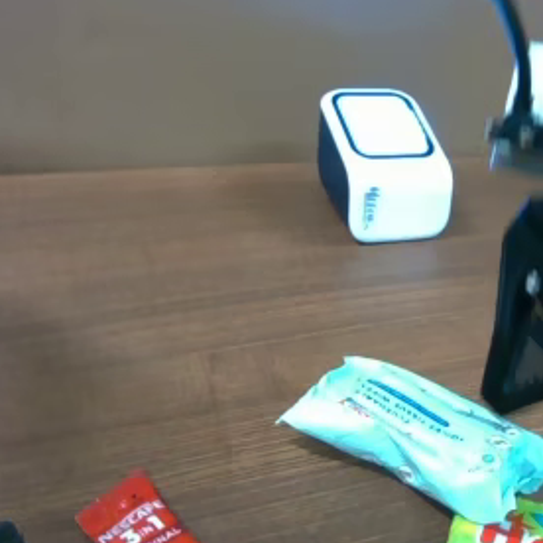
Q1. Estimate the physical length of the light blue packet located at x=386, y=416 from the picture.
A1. 12.2 centimeters

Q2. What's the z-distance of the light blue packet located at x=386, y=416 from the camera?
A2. 32.2 centimeters

